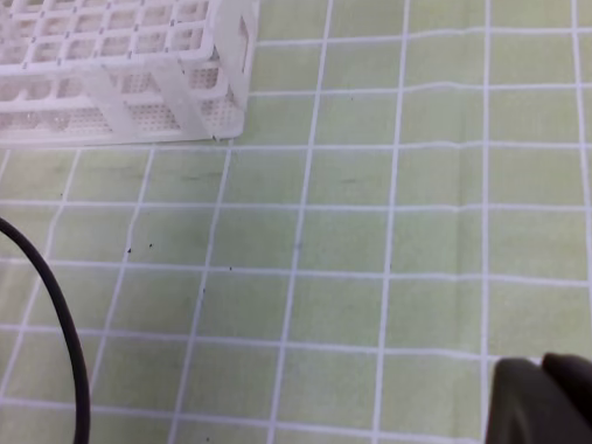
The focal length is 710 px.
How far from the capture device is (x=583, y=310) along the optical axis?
326mm

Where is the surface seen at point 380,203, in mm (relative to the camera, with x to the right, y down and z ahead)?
(44, -9, 373)

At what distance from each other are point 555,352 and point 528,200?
79 millimetres

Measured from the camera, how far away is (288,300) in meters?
0.353

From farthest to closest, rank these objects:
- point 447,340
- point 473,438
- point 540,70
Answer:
point 540,70, point 447,340, point 473,438

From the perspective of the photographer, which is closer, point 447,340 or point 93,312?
point 447,340

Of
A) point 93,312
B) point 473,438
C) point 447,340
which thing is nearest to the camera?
point 473,438

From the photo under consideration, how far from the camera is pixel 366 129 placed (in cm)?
39.9

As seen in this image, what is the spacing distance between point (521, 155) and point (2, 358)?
0.287 meters

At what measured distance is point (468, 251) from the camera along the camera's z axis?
0.350m

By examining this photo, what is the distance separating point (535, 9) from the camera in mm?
420

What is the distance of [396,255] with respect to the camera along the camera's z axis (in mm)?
356

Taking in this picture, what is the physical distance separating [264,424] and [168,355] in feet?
0.202

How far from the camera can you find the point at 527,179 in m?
0.366

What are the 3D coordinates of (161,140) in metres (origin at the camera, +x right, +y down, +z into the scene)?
(-0.079, -0.048, 0.418)

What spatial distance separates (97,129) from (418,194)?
0.622 feet

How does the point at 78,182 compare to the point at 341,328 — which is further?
the point at 78,182

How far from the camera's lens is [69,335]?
0.363m

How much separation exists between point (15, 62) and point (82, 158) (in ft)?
0.216

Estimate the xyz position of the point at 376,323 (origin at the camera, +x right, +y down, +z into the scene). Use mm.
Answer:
(39, 48, 340)

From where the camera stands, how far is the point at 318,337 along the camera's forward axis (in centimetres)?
34.1

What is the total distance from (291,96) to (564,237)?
0.559ft

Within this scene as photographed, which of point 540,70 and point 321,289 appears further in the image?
point 540,70
